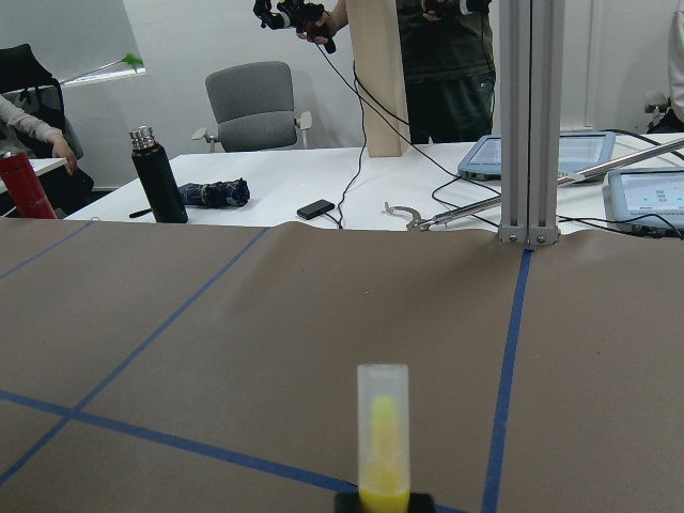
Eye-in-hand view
### Is the spot at (250, 80) nearer than 100 centimeters to the camera or not? Return a boolean.
False

### Find the depth of the spot at (170, 421).
46.0 centimeters

### I'd like the distance from the camera to the spot at (590, 136).
110.6 centimeters

### Find the depth of the spot at (595, 166).
90.7 centimeters

### For this image, determine the depth of the spot at (324, 341).
52.4 centimeters

### Camera-to-spot at (382, 57) range?
120.0 centimeters

### Is the camera more than 50 centimeters away from the spot at (230, 286)? Return a boolean.
True

